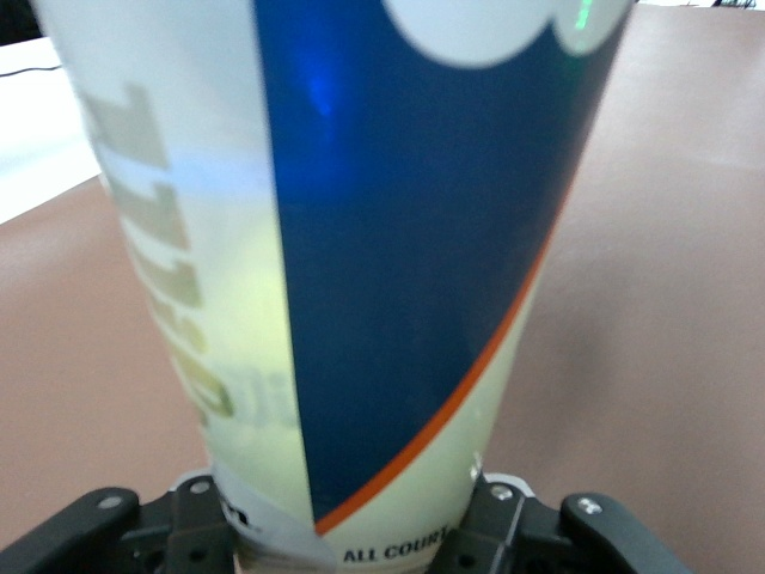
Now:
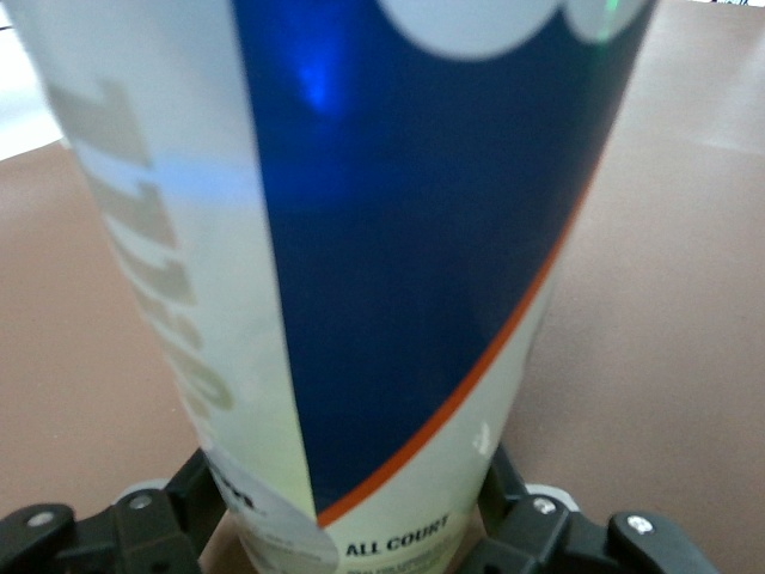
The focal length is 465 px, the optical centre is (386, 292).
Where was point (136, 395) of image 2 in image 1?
[167, 442]
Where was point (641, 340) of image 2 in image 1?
[650, 373]
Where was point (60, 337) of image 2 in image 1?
[92, 385]
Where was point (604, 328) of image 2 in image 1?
[613, 361]
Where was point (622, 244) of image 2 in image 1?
[629, 272]
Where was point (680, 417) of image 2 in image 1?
[691, 454]
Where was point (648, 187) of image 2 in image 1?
[655, 210]
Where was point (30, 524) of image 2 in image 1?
on the gripper
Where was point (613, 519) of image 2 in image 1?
on the gripper
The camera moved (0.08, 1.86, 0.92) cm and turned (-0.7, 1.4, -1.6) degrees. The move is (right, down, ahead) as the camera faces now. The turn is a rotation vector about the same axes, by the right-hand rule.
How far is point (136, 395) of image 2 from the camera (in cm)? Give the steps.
Same point in image 1: (167, 442)
Lens distortion: small
With the camera's turn undone = (167, 442) rotated by (0.7, -1.4, 1.6) degrees = (150, 431)
Disparity in y = 431 - 395 = 36 px
Pixels from centre = 431 - 292 = 139 px
Depth = (focal length · move down - pixels from centre · move ahead) / disparity = (465 · 1.86 - 139 · 0.92) / 36 = (864.9 - 127.88) / 36 = 737.02 / 36 = 20.5 cm
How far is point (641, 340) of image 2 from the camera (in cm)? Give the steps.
Same point in image 1: (650, 373)
Lens distortion: small
With the camera's turn undone = (650, 373) rotated by (0.7, -1.4, 1.6) degrees = (632, 373)
Disparity in y = 373 - 340 = 33 px
Pixels from centre = 373 - 292 = 81 px
Depth = (focal length · move down - pixels from centre · move ahead) / disparity = (465 · 1.86 - 81 · 0.92) / 33 = (864.9 - 74.52) / 33 = 790.38 / 33 = 24.0 cm
